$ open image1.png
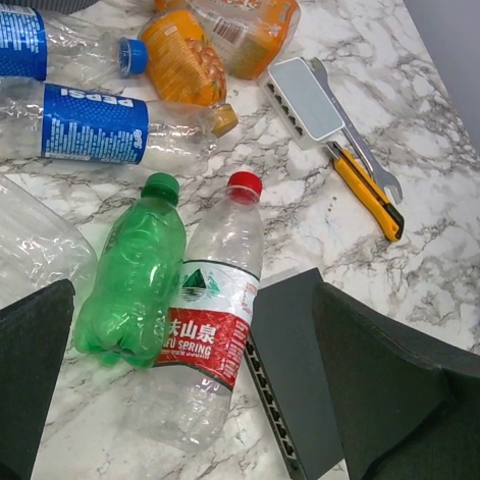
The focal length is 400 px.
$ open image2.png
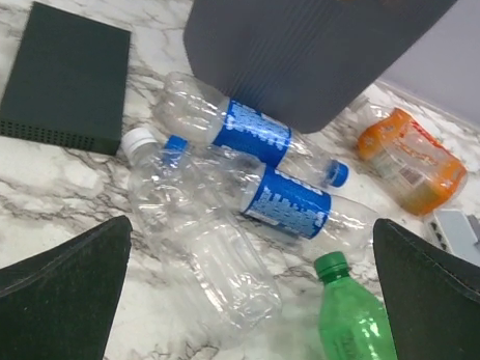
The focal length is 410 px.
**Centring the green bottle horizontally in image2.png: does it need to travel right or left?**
left

